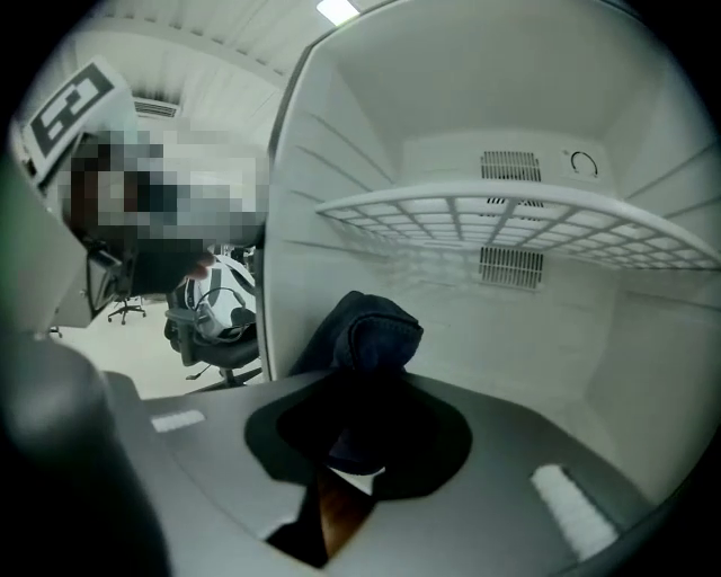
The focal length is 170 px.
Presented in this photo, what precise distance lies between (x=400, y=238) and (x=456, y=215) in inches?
5.67

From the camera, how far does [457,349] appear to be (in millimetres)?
234

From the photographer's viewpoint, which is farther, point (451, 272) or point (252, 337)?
point (252, 337)

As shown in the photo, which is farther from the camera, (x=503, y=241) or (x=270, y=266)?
(x=503, y=241)

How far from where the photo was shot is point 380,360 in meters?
0.098

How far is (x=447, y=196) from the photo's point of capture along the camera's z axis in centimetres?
8.1

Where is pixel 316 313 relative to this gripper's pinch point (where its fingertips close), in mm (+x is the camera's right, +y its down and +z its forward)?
(-36, -26, 50)

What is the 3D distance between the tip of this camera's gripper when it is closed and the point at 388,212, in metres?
0.118

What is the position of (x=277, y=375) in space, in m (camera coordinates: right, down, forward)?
(-0.074, 0.079, 0.131)

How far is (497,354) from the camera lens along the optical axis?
20.0cm

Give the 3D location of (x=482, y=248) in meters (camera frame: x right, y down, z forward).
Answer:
(0.171, -0.052, 0.209)

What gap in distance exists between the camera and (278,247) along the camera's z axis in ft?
0.389

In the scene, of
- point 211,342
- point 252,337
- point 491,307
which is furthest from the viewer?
point 252,337

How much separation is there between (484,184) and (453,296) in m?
0.197

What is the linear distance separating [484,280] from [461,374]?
15.1cm

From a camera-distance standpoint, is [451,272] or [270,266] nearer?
[270,266]

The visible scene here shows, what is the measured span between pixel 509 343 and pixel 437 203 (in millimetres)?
226

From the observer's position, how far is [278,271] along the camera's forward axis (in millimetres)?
121

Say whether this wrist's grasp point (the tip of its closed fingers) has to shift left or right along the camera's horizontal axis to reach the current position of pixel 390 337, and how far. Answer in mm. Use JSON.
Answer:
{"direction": "right", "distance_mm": 24}

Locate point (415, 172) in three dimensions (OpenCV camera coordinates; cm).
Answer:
(8.8, -18.7, 24.6)

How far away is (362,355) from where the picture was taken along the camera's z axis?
96mm

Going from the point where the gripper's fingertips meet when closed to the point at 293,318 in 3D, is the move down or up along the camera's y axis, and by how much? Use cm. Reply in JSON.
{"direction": "up", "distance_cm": 2.5}

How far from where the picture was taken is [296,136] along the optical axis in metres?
0.108

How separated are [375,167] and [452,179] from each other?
0.120m

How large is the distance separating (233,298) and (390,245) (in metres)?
0.787

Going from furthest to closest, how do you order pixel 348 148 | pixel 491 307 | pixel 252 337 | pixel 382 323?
pixel 252 337, pixel 491 307, pixel 348 148, pixel 382 323

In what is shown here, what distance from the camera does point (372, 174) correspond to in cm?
19.4
